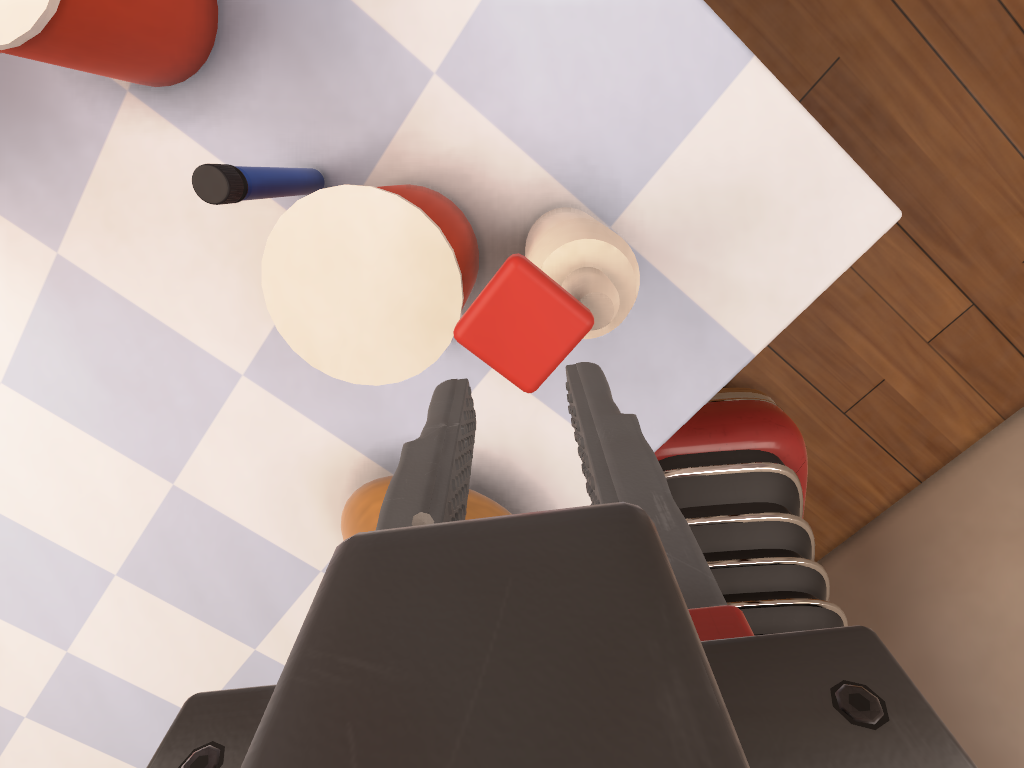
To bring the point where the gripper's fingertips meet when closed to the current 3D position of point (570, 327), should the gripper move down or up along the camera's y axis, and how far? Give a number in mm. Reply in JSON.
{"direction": "up", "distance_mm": 28}

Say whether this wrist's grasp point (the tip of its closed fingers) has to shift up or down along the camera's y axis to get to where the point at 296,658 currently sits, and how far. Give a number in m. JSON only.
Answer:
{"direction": "down", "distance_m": 0.017}

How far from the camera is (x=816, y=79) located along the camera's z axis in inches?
40.09

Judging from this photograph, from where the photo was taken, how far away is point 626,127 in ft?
1.34

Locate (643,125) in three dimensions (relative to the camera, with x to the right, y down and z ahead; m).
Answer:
(0.105, -0.206, 0.408)

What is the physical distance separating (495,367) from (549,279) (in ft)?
0.15

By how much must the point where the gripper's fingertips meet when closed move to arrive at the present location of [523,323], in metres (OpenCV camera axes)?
(0.002, -0.030, 0.056)

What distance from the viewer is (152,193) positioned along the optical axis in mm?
439

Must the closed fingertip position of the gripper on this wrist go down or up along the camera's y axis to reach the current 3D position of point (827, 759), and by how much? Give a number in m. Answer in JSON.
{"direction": "down", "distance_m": 0.031}

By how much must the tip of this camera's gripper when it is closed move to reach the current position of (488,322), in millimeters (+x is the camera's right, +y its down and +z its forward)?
(-13, -30, 56)

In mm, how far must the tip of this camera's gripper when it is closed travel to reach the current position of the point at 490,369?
323

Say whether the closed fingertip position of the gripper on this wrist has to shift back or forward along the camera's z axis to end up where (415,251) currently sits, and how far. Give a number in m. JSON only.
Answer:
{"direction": "forward", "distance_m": 0.137}

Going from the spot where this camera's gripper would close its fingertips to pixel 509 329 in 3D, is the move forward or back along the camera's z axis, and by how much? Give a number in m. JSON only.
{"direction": "forward", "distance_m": 0.057}

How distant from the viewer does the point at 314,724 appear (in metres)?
0.03

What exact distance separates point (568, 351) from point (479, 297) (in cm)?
4.6

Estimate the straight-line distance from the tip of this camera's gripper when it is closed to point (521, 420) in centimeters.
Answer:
34.3

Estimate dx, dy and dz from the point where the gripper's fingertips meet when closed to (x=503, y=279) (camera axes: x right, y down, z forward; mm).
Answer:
(-6, -48, 49)

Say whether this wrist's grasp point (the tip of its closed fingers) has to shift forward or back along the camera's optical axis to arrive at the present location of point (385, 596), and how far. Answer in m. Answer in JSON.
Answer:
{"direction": "back", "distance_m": 0.126}

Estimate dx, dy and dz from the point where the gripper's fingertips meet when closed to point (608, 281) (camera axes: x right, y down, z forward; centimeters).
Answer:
(4.5, -5.3, 8.2)

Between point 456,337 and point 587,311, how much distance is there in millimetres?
59
